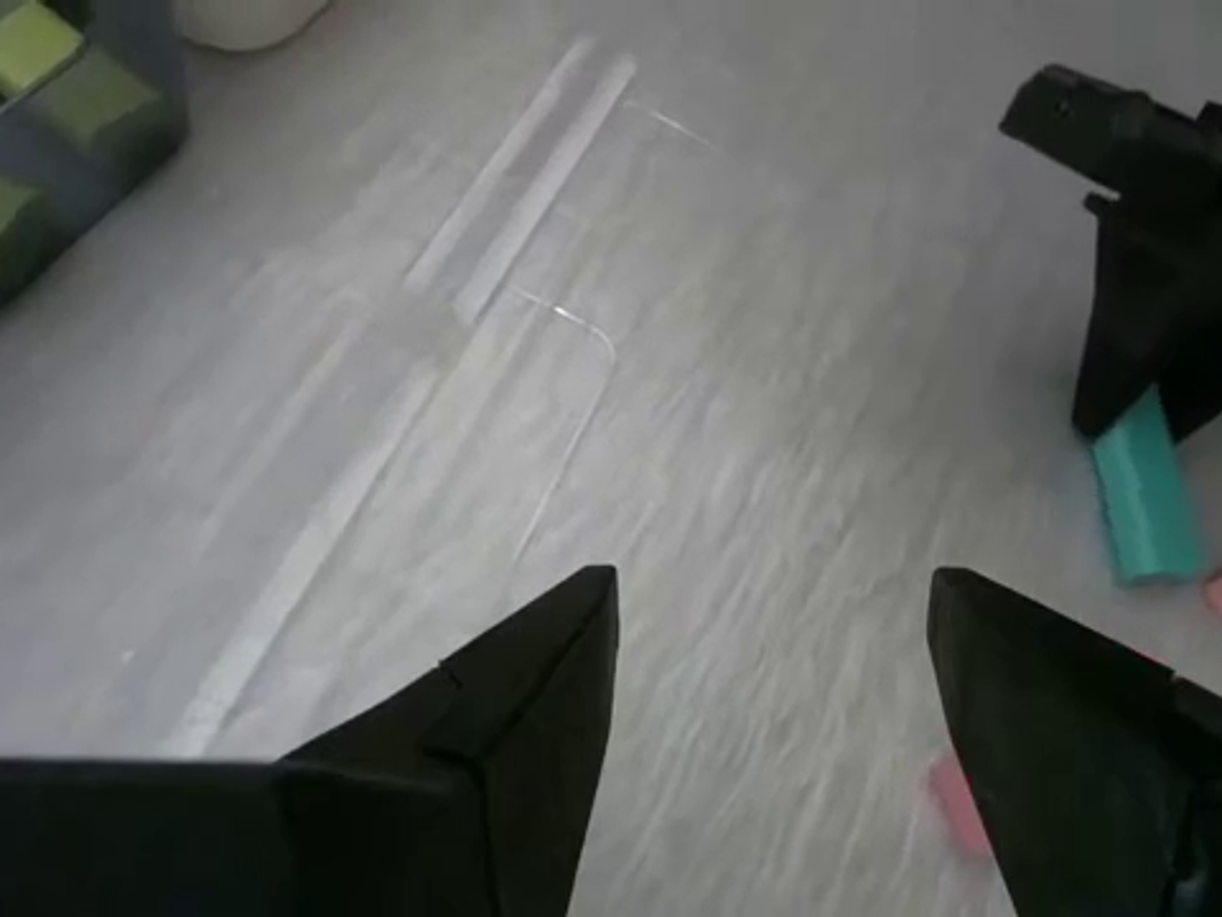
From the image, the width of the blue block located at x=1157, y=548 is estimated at 26 millimetres.
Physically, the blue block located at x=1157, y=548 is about 56 millimetres in length.
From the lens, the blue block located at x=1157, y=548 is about 263 millimetres away.
